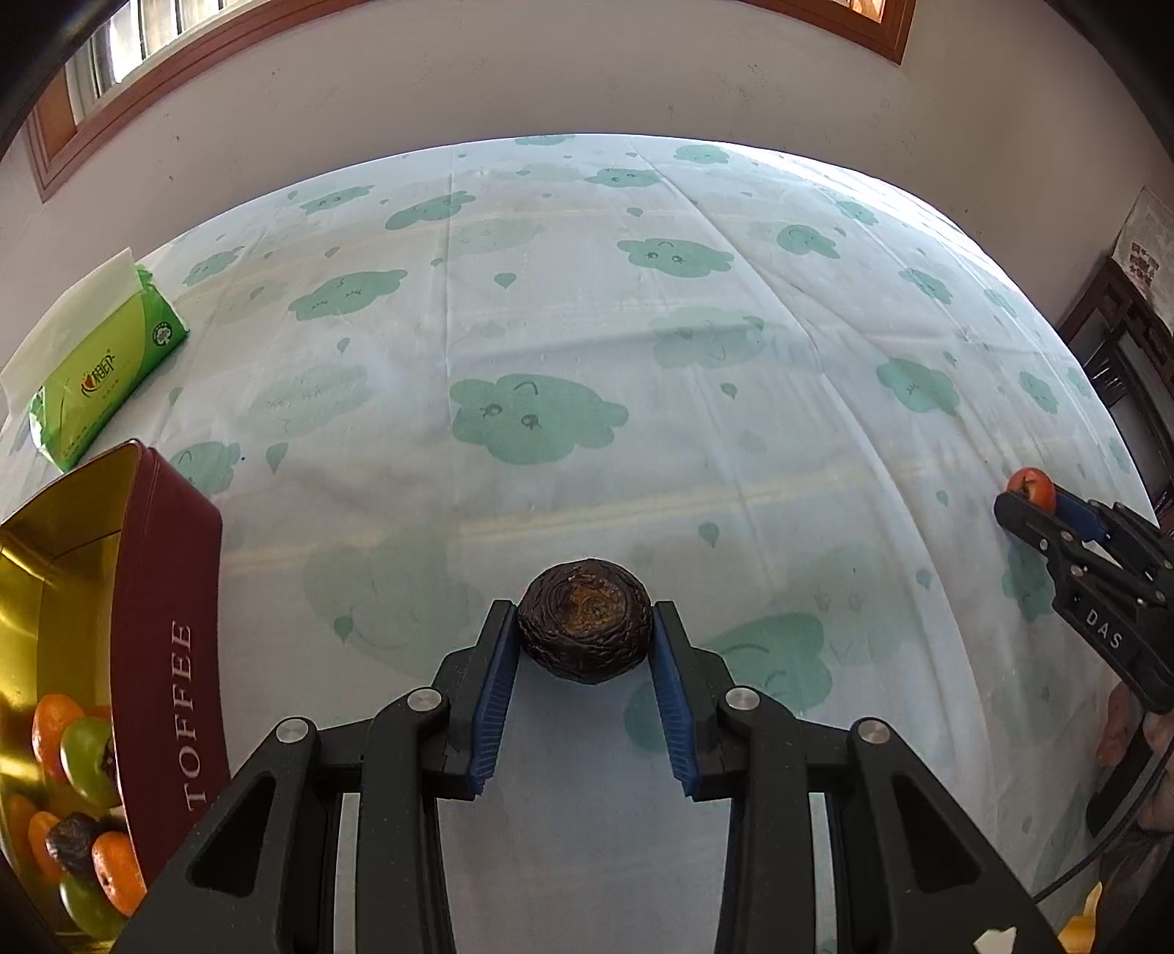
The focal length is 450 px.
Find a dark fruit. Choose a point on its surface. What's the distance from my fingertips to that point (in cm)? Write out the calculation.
Where the fingertips would meet: pixel (582, 616), depth ≈ 13.1 cm
Dark fruit: pixel (585, 617), depth ≈ 10.5 cm
Forward = object depth - fingertip depth = 10.5 - 13.1 = -2.6 cm
Right of the fingertips ≈ 0.1 cm
Down from the fingertips ≈ -0.6 cm
Distance = √(forward² + right² + down²) = √((-2.6)² + 0.1² + (-0.6)²) = 2.7 cm
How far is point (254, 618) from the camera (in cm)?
12.3
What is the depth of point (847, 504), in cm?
15.4
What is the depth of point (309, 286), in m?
0.215
